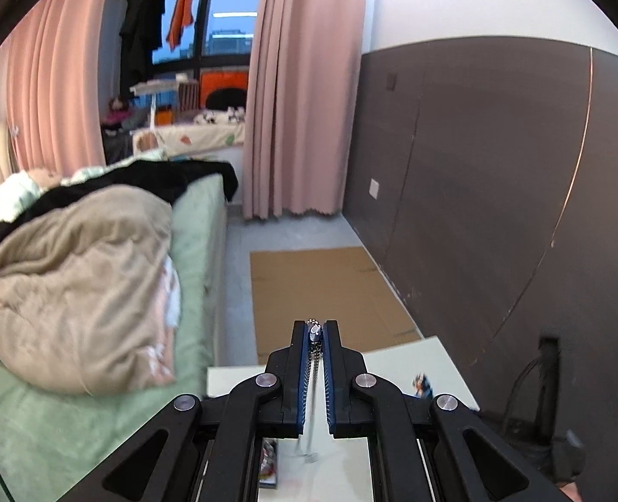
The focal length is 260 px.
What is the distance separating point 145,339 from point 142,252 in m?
0.257

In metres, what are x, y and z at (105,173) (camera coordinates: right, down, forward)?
(-0.843, -0.328, 0.824)

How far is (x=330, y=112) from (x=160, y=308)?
1.451m

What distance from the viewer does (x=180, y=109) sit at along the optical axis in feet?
6.242

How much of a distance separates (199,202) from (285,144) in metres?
0.784

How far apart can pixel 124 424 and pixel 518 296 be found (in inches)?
37.69

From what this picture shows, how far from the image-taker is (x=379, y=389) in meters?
0.072

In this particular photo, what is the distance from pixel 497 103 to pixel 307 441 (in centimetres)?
97.4

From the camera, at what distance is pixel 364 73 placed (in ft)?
4.539

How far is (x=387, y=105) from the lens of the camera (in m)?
1.206

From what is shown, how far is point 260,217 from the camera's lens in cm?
174.1

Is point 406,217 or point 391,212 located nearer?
point 406,217

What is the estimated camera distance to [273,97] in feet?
4.370

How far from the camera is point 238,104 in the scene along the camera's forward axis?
1532mm

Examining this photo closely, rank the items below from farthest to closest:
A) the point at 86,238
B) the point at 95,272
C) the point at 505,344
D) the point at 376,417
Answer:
the point at 505,344 > the point at 86,238 > the point at 95,272 > the point at 376,417

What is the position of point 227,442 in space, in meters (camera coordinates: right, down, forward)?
(-0.021, 0.047, 0.051)

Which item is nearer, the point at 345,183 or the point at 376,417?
the point at 376,417

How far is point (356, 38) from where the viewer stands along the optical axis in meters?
1.224

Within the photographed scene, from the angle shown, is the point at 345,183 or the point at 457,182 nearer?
the point at 457,182

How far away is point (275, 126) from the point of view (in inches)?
56.95

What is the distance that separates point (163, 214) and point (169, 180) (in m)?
0.425

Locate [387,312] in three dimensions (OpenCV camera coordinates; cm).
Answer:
(36.1, 28.2, 116.3)

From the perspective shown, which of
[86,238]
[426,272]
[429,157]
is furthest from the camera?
[426,272]
